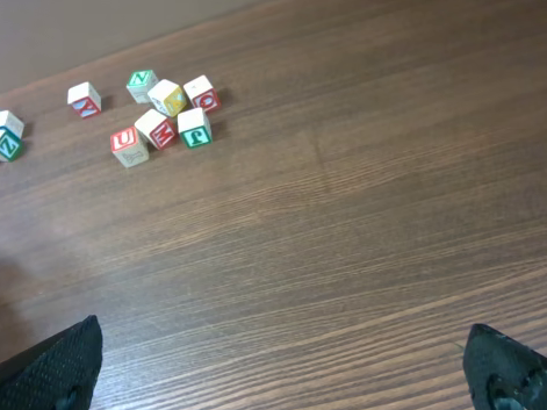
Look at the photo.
the spot at (426, 365) camera range	27.4 cm
the spot at (360, 237) distance to camera	33.8 cm
closer one (the spot at (67, 216), the spot at (444, 326))	the spot at (444, 326)
